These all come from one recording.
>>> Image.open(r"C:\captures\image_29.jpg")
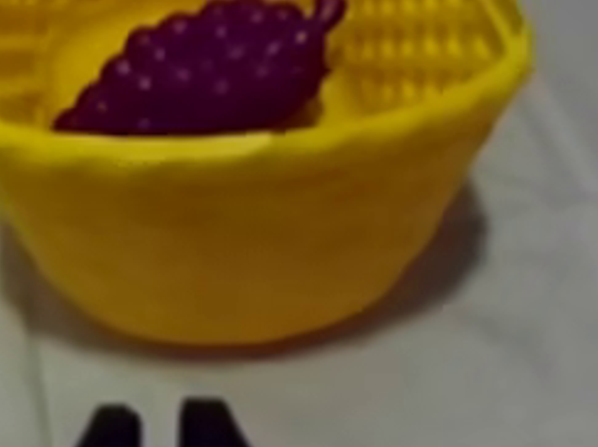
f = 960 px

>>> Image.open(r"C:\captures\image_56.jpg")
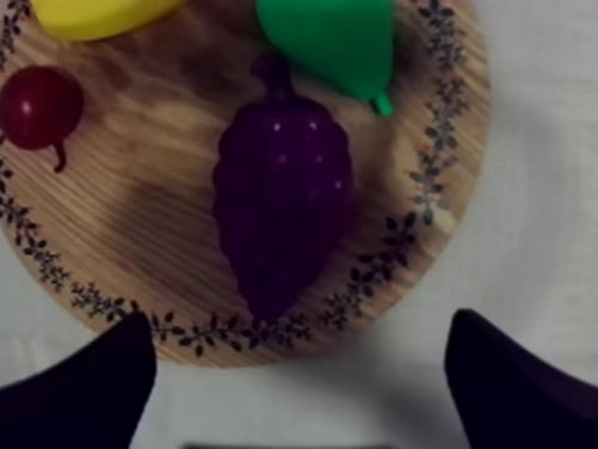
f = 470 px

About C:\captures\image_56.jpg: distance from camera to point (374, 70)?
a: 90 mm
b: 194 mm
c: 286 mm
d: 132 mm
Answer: b
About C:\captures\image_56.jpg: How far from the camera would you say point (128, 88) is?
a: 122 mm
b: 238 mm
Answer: b
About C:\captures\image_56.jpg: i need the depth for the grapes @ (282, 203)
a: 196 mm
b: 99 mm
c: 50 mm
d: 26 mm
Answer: a
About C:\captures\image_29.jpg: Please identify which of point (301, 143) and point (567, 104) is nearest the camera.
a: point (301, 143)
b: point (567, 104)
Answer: a
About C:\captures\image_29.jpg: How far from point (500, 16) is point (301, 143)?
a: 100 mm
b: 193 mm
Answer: a
